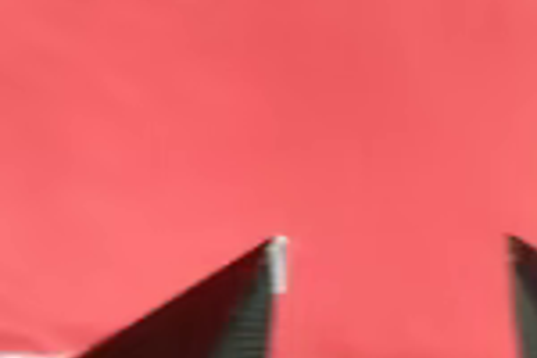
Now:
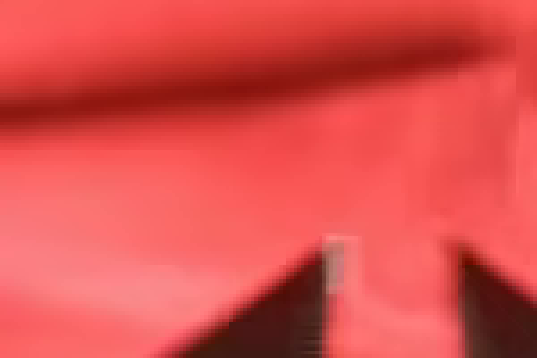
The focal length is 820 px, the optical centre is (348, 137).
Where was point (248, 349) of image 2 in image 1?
on the gripper
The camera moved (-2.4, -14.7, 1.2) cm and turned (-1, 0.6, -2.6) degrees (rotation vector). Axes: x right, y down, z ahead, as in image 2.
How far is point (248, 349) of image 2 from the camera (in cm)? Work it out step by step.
Same point in image 1: it moves with the camera, so can't triangulate
Estimated depth ~ 11.6 cm
